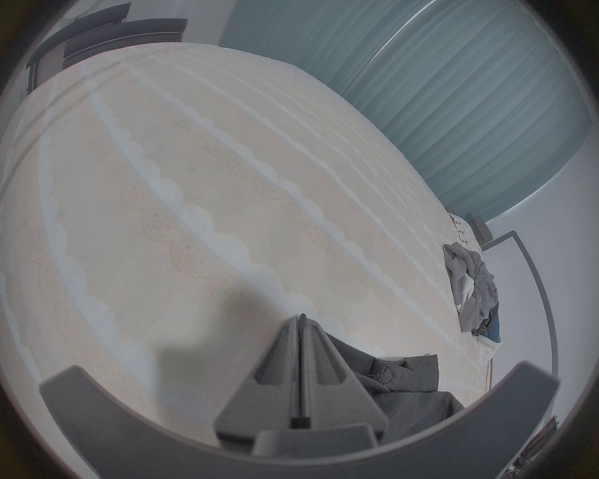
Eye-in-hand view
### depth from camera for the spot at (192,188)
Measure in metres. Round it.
0.10 metres

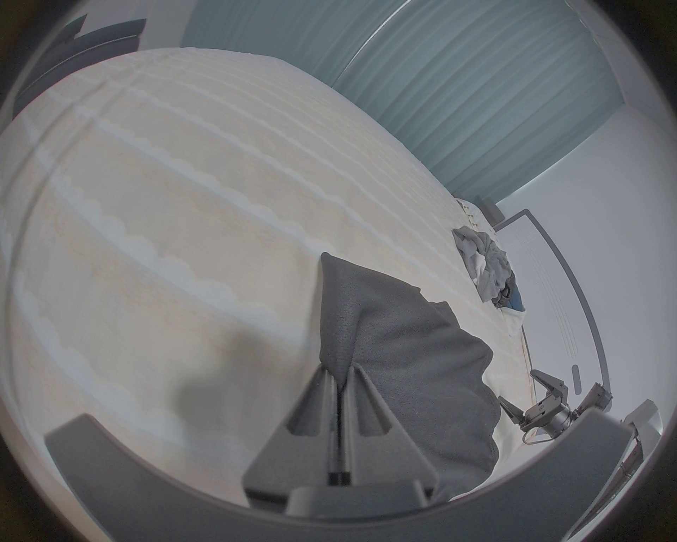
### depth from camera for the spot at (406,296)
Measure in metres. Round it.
0.17 metres

